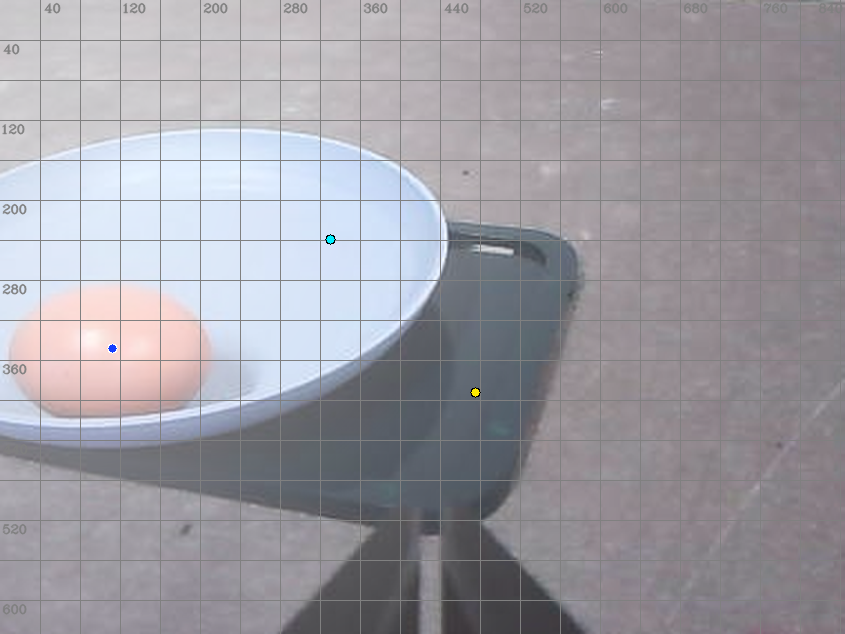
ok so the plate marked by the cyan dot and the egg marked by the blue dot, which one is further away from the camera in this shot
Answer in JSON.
{"value": "plate"}

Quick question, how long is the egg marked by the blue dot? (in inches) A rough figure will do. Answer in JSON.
{"value_in": 2}

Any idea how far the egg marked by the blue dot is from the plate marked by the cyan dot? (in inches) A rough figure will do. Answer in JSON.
{"value_in": 5}

